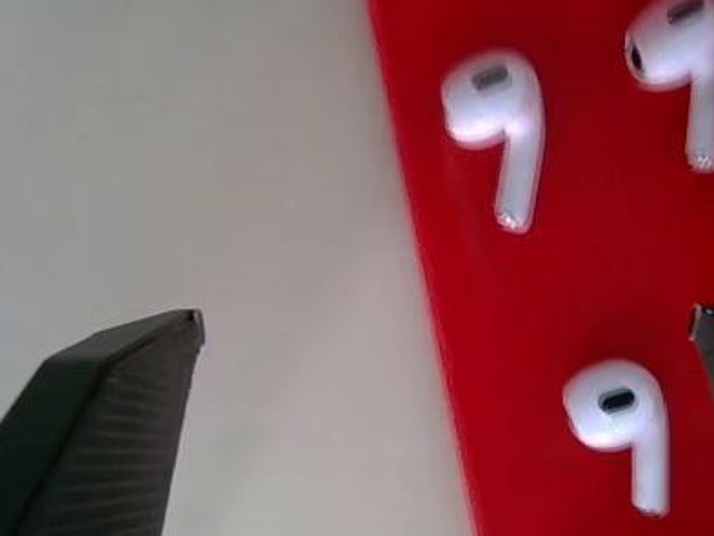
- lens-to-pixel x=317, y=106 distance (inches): 7.6
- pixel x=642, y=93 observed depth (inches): 7.2
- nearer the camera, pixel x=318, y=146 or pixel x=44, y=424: pixel x=44, y=424
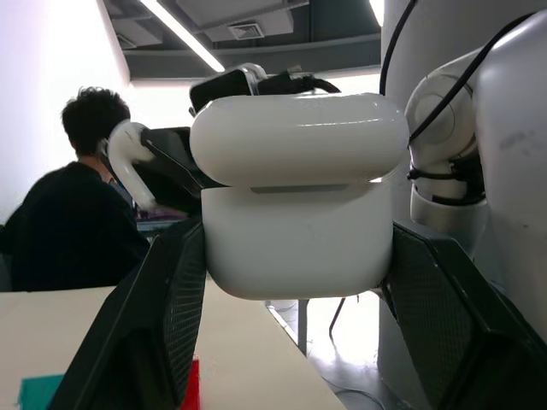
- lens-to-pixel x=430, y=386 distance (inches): 2.8
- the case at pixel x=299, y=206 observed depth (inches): 3.3
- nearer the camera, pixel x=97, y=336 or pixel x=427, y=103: pixel x=97, y=336
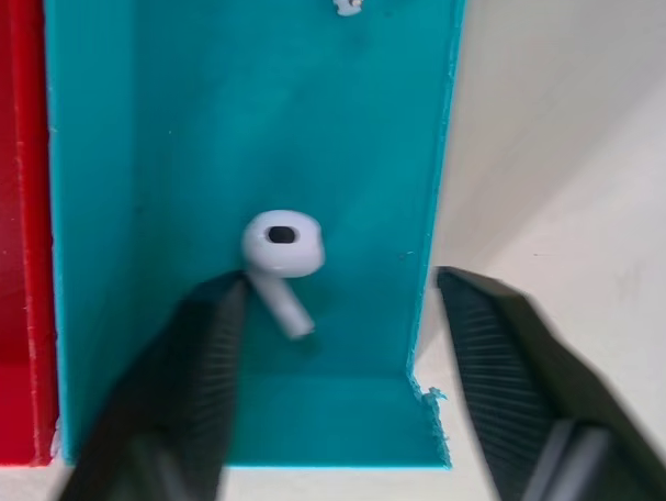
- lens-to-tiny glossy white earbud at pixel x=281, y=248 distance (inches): 3.9
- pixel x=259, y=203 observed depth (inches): 4.2
